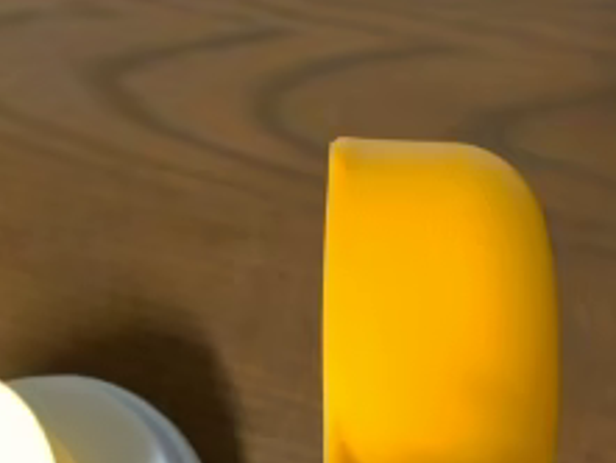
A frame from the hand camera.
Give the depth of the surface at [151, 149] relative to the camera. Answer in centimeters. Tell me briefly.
The surface at [151, 149] sits 44.7 centimeters from the camera.
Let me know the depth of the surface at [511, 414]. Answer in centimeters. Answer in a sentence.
The distance from the camera to the surface at [511, 414] is 10.1 centimeters.
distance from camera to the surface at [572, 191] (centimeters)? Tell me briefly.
The surface at [572, 191] sits 38.2 centimeters from the camera.
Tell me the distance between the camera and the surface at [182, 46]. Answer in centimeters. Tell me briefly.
The surface at [182, 46] is at a depth of 46.9 centimeters.
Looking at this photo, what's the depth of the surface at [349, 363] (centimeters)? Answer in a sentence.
From the viewpoint of this photo, the surface at [349, 363] is 10.1 centimeters away.
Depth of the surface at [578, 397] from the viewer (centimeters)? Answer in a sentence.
The camera is separated from the surface at [578, 397] by 34.5 centimeters.
